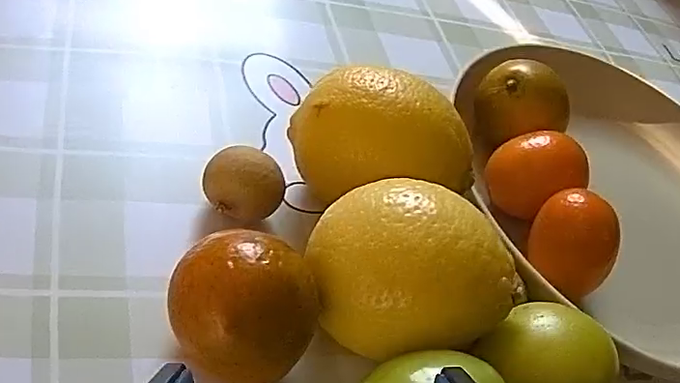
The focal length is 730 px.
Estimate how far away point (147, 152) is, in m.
0.260
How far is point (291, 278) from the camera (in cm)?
19.3
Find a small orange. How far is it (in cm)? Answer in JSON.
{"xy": [574, 235], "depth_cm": 24.6}
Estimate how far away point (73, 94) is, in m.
0.268
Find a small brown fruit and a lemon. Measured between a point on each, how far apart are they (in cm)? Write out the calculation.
Small brown fruit: at (240, 179), depth ≈ 23.7 cm
Lemon: at (412, 271), depth ≈ 19.4 cm
Difference across the image ≈ 5.7 cm
Depth difference = 23.7 − 19.4 = 4.3 cm
Total distance = √(difference across the image² + depth difference²) = √(5.7² + 4.3²) = 7.1 cm
